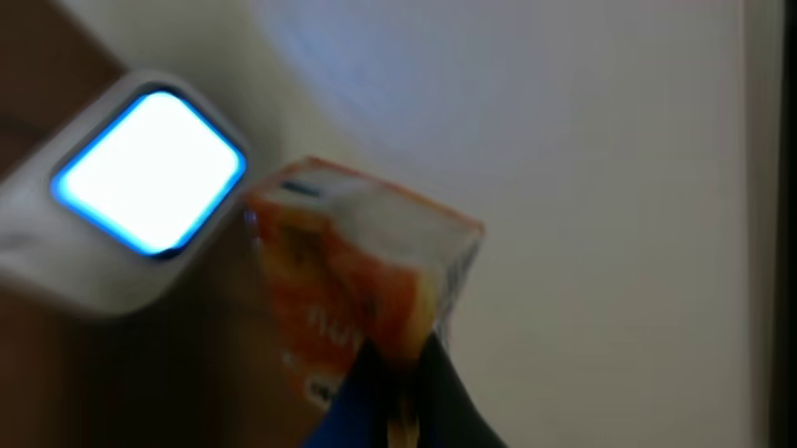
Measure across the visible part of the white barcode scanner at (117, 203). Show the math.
Real size ≈ 13.6 cm
Opposite edges: (30, 291), (214, 107)
Apparent size = √((214 - 30)² + (291 - 107)²) = 260 px
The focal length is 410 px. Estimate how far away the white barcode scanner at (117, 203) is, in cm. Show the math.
Depth = focal length · real size / apparent size = 410 · 13.6 / 260 = 21.4 cm
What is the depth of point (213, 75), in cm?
27.2
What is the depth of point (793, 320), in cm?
31.8
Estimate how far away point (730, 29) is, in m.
0.19
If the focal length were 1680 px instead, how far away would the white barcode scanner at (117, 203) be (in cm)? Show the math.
Depth = focal length · real size / apparent size = 1680 · 13.6 / 260 = 87.9 cm
